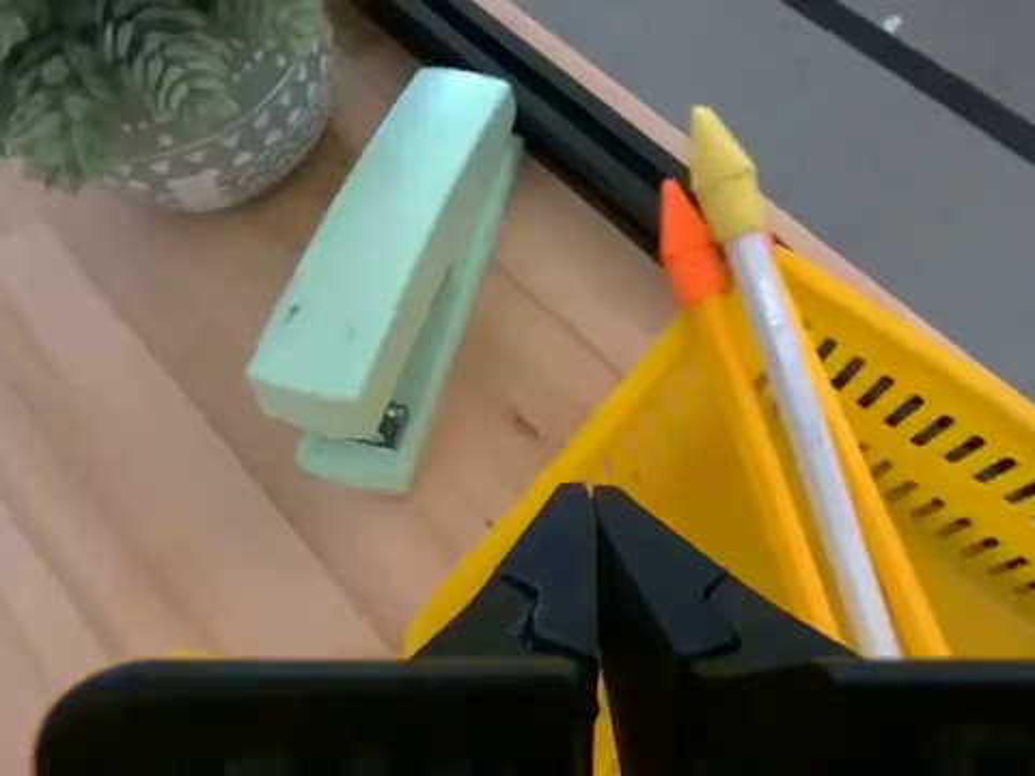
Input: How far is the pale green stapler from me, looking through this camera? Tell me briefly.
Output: Estimated at 15.6cm.
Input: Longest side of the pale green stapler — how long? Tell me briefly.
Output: Around 12.0cm, longest side.
